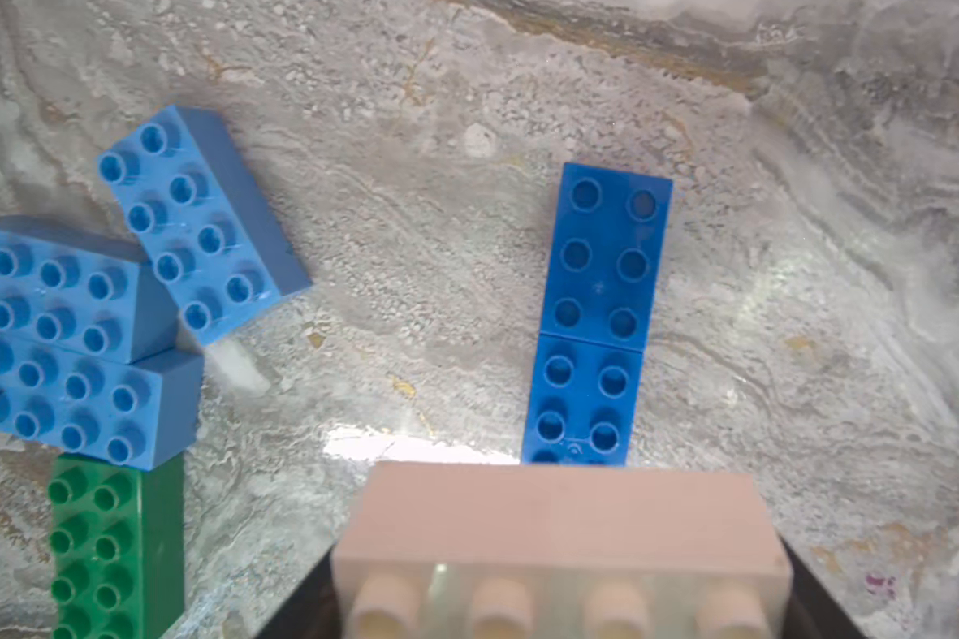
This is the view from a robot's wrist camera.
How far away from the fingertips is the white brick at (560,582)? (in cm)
3.0 cm
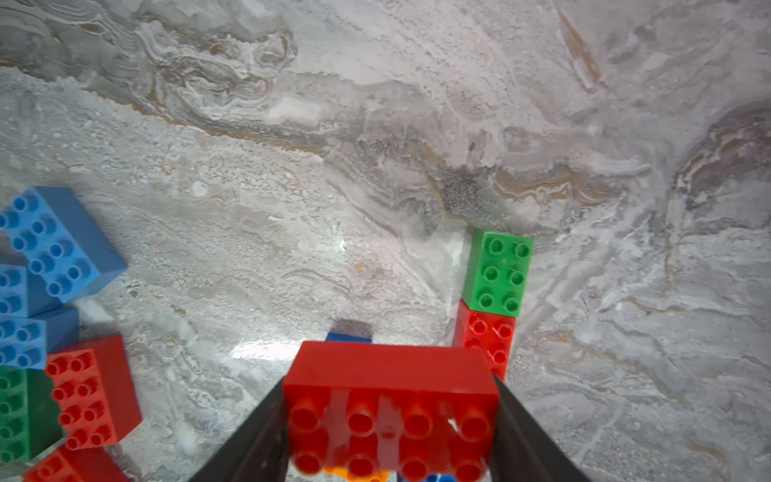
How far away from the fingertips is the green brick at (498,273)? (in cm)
10.0 cm
